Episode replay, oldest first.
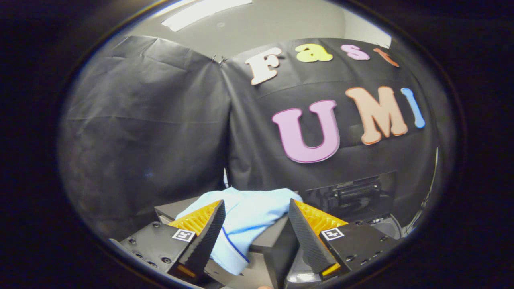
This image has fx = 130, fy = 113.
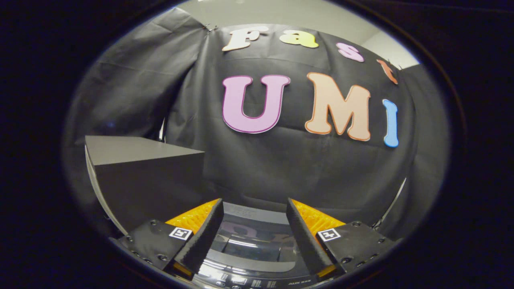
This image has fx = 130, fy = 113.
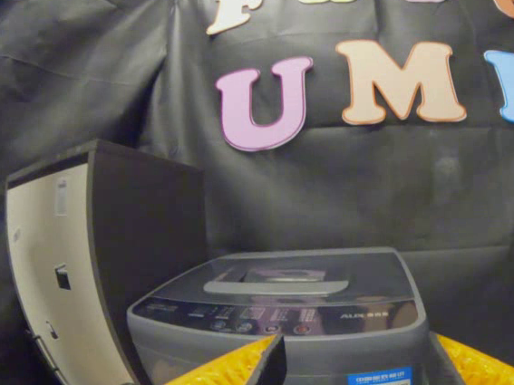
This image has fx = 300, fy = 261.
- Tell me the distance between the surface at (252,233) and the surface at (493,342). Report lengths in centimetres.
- about 73.5 centimeters
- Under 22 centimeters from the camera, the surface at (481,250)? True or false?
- false
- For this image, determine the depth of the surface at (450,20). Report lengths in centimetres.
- about 61.4 centimeters
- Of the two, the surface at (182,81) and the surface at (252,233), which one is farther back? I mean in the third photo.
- the surface at (182,81)
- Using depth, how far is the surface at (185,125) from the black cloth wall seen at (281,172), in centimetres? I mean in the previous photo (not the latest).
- about 52.6 centimeters
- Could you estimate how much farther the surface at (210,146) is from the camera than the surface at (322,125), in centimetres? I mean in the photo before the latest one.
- about 13.4 centimeters
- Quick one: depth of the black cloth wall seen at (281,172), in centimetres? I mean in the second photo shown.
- about 51.2 centimeters
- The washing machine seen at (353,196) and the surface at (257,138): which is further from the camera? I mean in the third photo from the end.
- the surface at (257,138)
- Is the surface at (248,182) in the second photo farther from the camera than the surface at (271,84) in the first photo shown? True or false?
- false
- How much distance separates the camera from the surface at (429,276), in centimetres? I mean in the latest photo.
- about 57.6 centimeters
